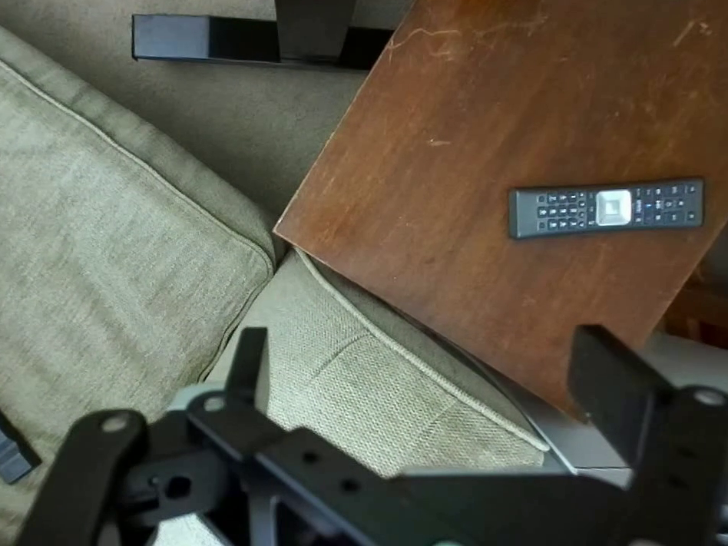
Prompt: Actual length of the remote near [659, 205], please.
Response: 18.9 cm

